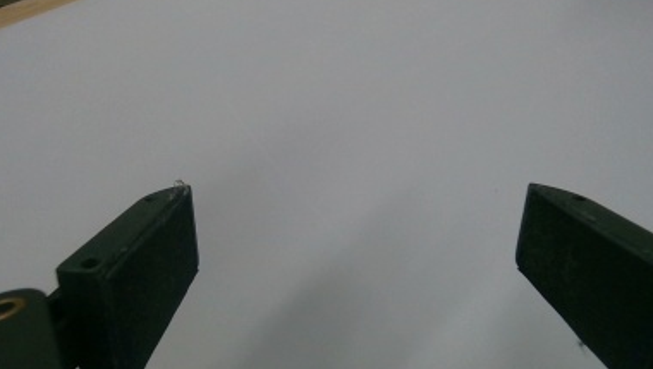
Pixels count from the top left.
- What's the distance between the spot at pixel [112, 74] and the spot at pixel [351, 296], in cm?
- approx. 21.0 cm
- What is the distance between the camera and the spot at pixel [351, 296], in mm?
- approx. 151 mm
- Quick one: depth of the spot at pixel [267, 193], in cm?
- approx. 18.1 cm
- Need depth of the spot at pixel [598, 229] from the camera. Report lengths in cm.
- approx. 7.4 cm
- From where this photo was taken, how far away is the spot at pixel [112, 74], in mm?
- approx. 239 mm
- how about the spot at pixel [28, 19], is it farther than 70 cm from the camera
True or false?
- false
